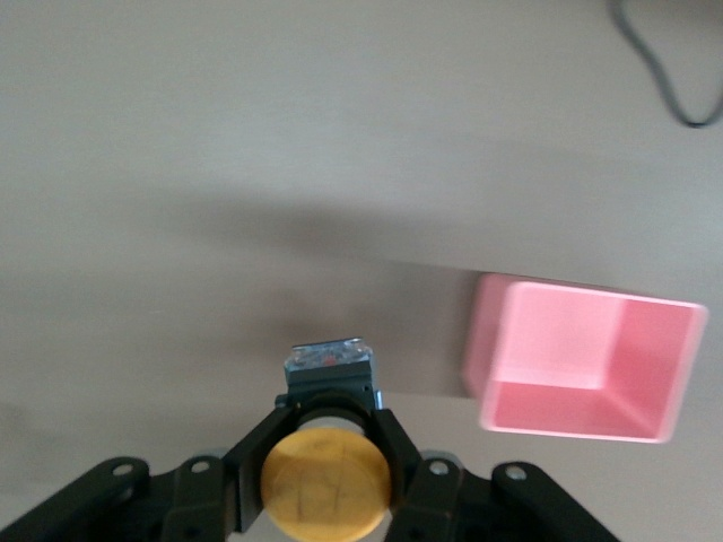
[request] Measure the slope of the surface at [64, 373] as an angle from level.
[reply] 0°
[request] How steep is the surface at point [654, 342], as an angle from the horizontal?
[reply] 85°
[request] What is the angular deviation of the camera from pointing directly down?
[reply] 12°
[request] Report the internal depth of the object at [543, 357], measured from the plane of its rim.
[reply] 6.7 cm
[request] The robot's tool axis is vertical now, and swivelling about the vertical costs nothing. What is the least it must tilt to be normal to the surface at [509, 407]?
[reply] 83°
